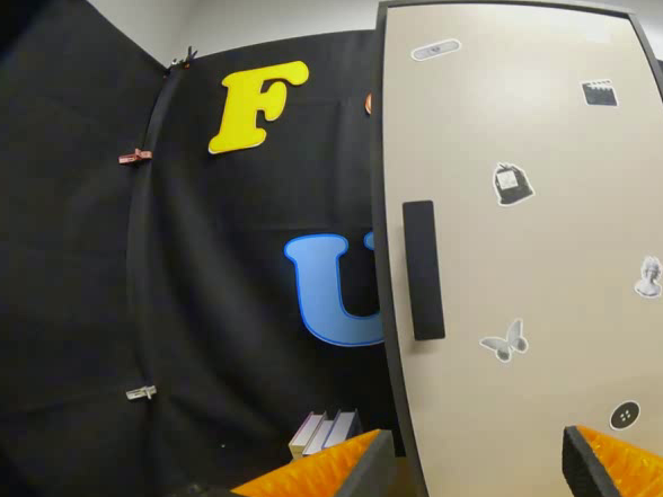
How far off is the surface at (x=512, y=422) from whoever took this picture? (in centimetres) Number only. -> 32.2
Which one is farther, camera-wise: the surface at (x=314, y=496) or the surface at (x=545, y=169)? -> surface at (x=545, y=169)
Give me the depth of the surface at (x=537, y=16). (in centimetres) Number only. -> 33.8
